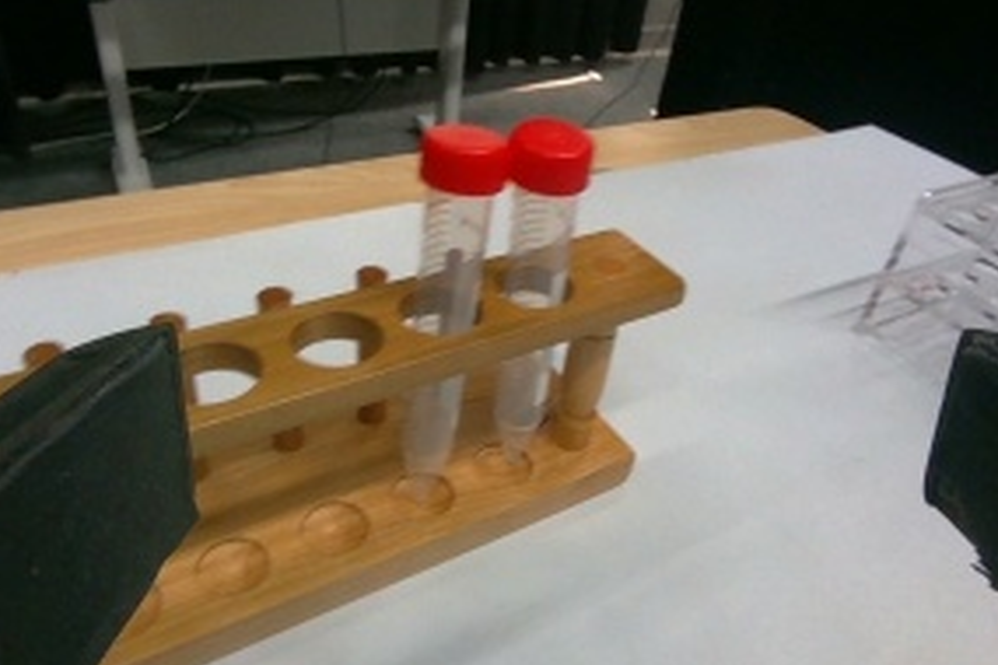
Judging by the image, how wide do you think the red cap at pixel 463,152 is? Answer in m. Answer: 0.020 m
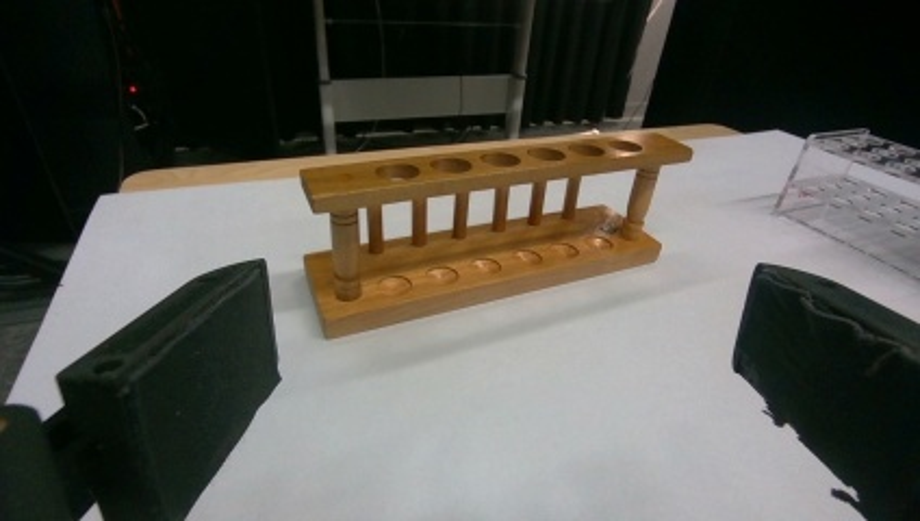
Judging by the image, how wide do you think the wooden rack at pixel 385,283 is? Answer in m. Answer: 0.090 m
